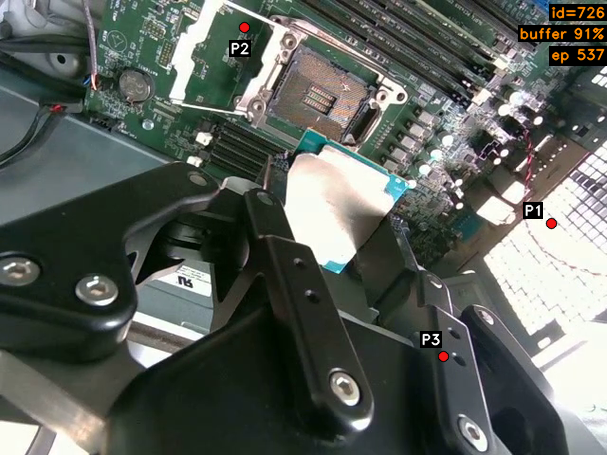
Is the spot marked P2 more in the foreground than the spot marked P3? No
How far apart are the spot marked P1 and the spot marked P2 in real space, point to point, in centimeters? 23.6
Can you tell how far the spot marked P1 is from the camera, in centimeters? 24.7
